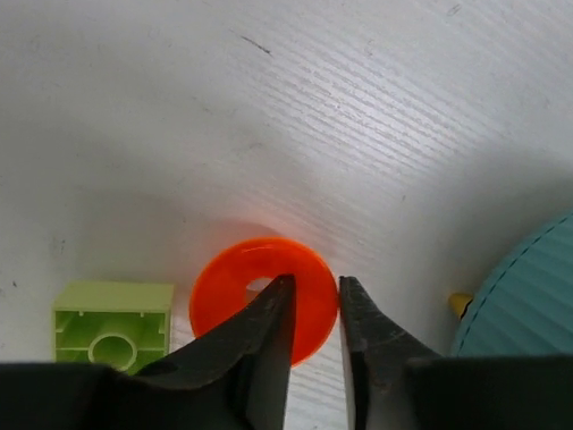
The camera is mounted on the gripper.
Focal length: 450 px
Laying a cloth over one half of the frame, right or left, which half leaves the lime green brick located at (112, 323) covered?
left
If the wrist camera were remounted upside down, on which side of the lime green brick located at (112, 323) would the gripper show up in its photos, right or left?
left
